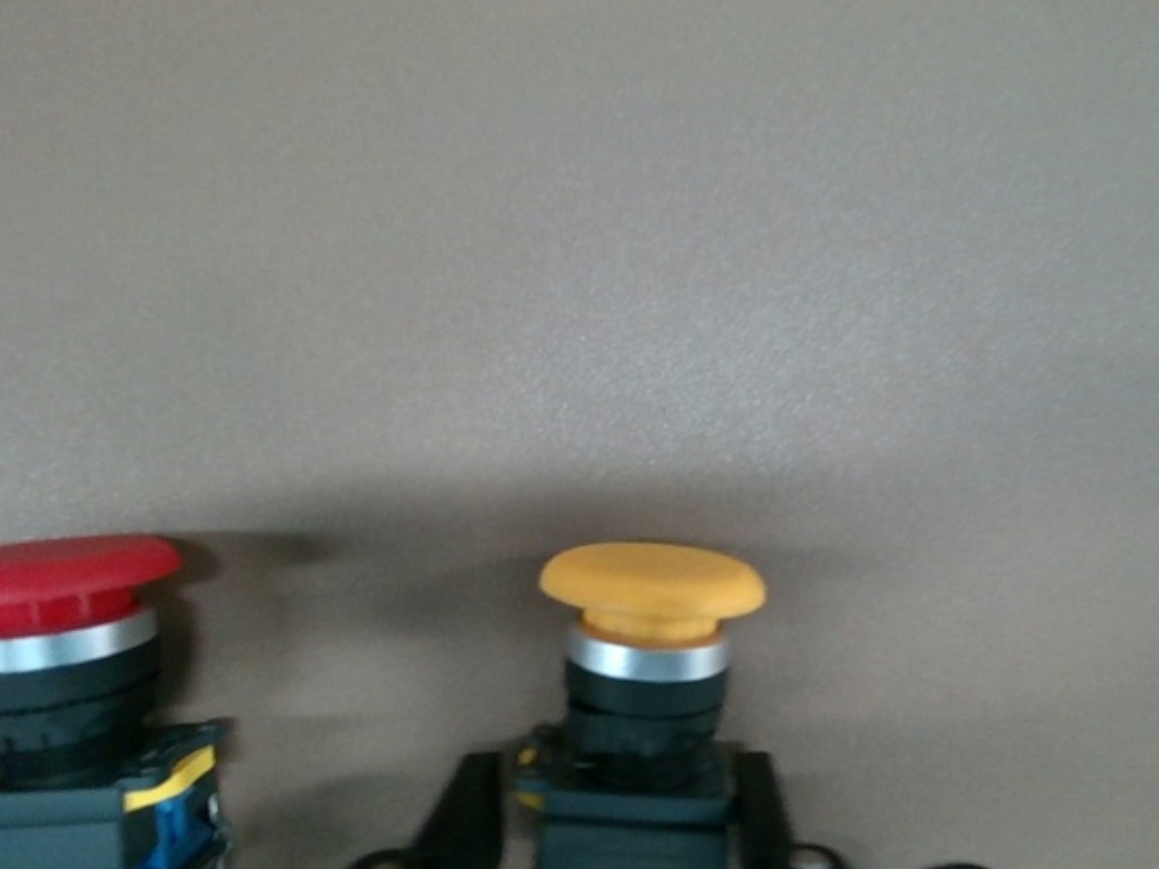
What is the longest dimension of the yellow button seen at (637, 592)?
My estimate is 0.039 meters.

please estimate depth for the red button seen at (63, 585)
Approximately 0.134 meters.

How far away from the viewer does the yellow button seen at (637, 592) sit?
It's about 0.140 meters away.

